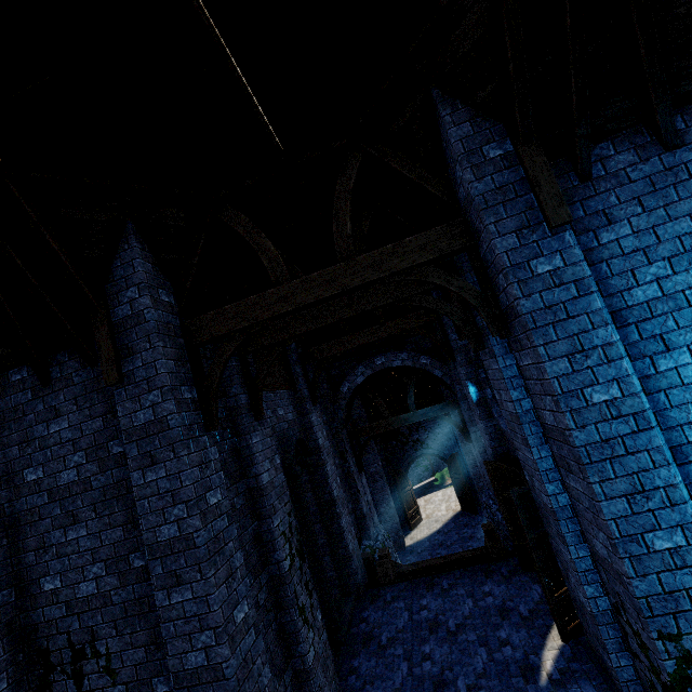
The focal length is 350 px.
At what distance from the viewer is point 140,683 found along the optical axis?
178 inches

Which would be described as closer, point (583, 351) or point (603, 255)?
point (583, 351)

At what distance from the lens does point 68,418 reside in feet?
16.9

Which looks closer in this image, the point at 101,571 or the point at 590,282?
the point at 590,282

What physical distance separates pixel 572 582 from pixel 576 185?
587 centimetres

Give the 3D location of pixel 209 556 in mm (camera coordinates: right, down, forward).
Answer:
(-1700, 2614, 4301)

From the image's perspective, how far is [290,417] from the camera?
9.19 meters

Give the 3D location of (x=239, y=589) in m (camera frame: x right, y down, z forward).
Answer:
(-1.43, 3.27, 4.64)

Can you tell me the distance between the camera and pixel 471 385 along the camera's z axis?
9273 mm

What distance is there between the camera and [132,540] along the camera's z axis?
15.6 ft

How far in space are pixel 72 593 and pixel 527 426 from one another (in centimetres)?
704

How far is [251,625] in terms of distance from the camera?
4637mm

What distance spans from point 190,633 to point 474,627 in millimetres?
5802

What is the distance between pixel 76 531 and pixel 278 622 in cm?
344

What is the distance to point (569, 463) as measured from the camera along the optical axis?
3916 millimetres

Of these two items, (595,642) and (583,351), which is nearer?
(583,351)

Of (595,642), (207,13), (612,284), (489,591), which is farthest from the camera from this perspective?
(489,591)

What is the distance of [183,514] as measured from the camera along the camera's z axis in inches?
171

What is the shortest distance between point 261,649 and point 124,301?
510 cm

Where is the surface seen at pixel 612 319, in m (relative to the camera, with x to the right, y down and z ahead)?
(3.02, -0.30, 3.92)

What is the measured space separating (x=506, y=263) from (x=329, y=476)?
7.84m

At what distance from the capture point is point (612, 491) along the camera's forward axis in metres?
3.50

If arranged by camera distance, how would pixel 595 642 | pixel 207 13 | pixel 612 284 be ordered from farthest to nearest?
pixel 595 642 > pixel 612 284 > pixel 207 13
